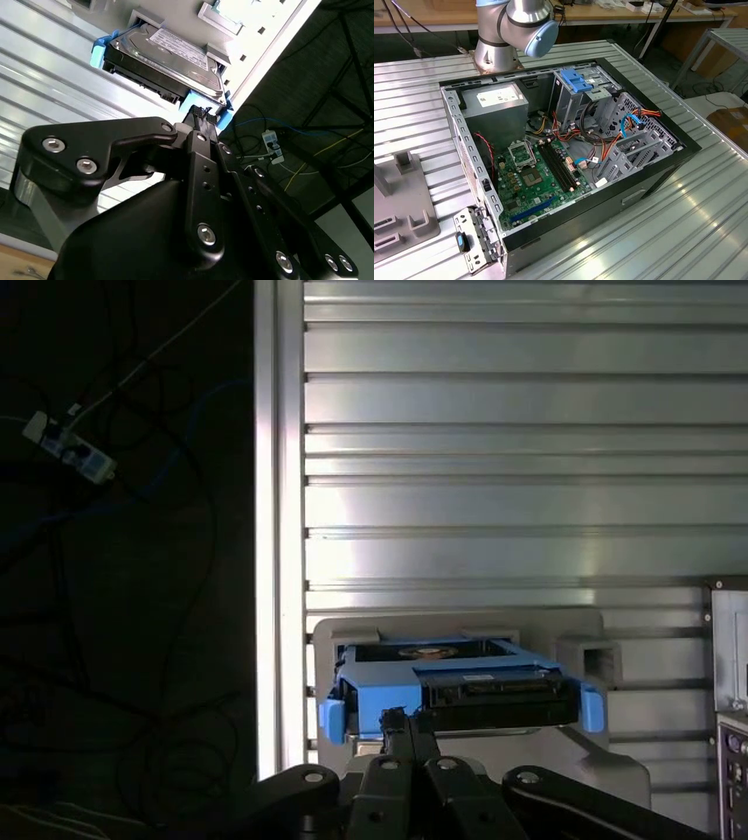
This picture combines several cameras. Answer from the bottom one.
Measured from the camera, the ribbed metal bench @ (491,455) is 347 millimeters away.
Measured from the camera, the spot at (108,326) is 1141 millimeters away.
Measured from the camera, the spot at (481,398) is 348 millimeters away.
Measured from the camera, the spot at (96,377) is 1132 millimeters away.
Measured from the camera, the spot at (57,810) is 1116 millimeters away.
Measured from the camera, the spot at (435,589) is 345 millimeters away.
